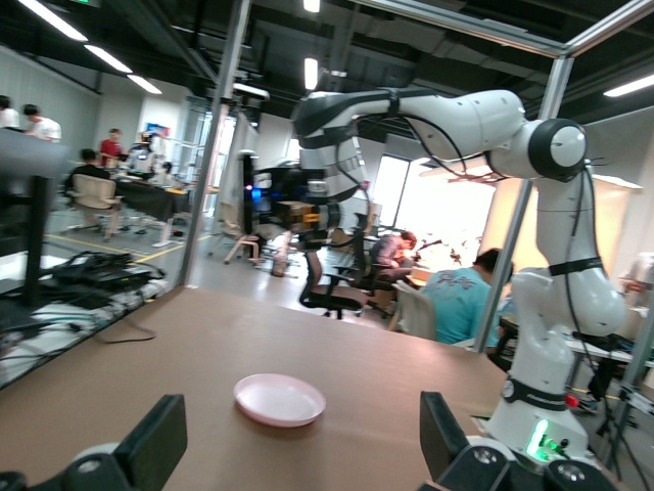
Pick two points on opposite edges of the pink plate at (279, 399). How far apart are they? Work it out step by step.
Physical size ≈ 18.9 cm
Opposite edges: (235, 400), (325, 400)
Size in pixels = 325 - 235 = 90 px
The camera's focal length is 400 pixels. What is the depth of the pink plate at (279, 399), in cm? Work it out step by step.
Distance = focal length * physical size / size in pixels = 400 * 18.9 / 90 = 84.0 cm
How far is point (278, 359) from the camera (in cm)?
103.2
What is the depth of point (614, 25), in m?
1.203
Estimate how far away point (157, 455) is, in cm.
12.6
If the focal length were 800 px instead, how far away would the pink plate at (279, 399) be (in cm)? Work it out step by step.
Distance = focal length * physical size / size in pixels = 800 * 18.9 / 90 = 168.0 cm
